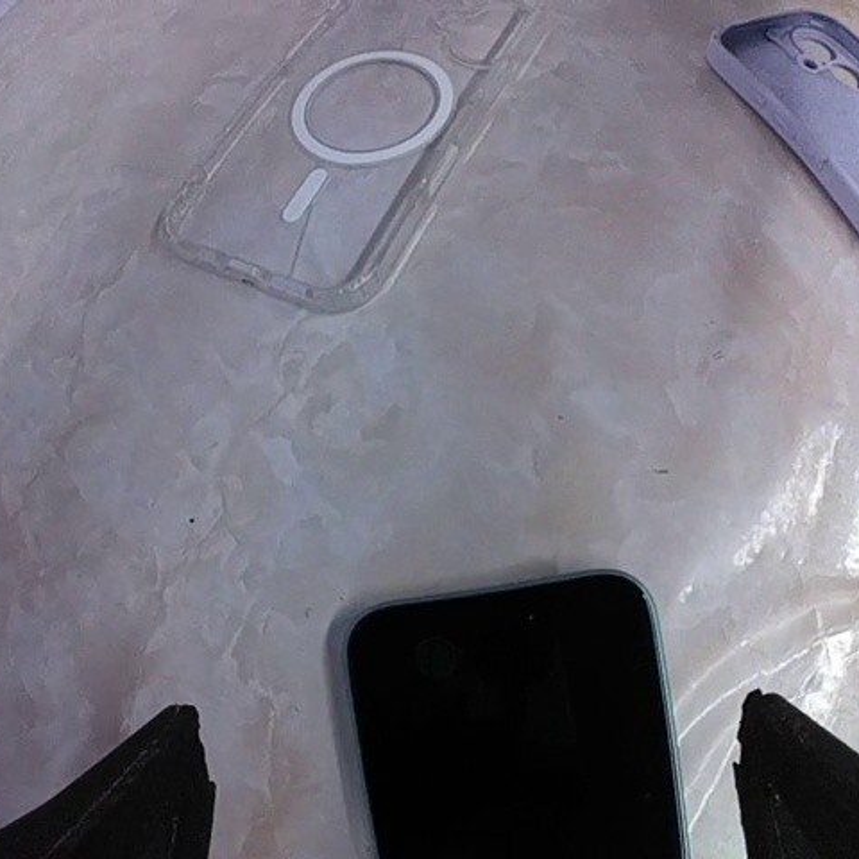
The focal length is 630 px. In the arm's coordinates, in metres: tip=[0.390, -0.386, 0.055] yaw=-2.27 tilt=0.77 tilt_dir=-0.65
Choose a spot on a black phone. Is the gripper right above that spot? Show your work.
Black phone: pixel (510, 705)
Going straight down, the gripper lands at: (480, 710)
Offset right in the image ≈ 0.007 m
Offset up in the image ≈ 0.001 m
Image right, in the arm's axes = (cos(yaw), sin(yaw)) = (cos(-2.27), sin(-2.27)) = (-0.644, -0.765)
Image up, in the arm's axes = (-sin(yaw), cos(yaw)) = (0.765, -0.644)
Move = offset right × image right + offset up × image up = 0.007 × (-0.644, -0.765) + 0.001 × (0.765, -0.644) = (-0.004, -0.006) m
New position = tip + move = (0.390, -0.386) + (-0.004, -0.006) = (0.386, -0.392) m
Length of the move = √((-0.004)² + (-0.006)²) = 0.007 m
Lined up (within 0.02 m)? 0.007 < 0.02, so yes
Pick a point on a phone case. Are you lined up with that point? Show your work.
Phone case: pixel (308, 204)
Going straight down, the gripper lands at: (480, 710)
Offset right in the image ≈ -0.047 m
Offset up in the image ≈ 0.140 m
Image right, in the arm's axes = (cos(yaw), sin(yaw)) = (cos(-2.27), sin(-2.27)) = (-0.644, -0.765)
Image up, in the arm's axes = (-sin(yaw), cos(yaw)) = (0.765, -0.644)
Move = offset right × image right + offset up × image up = -0.047 × (-0.644, -0.765) + 0.140 × (0.765, -0.644) = (0.137, -0.054) m
New position = tip + move = (0.390, -0.386) + (0.137, -0.054) = (0.527, -0.440) m
Length of the move = √(0.137² + (-0.054)²) = 0.147 m
Lined up (within 0.02 m)? 0.147 ≥ 0.02, so no
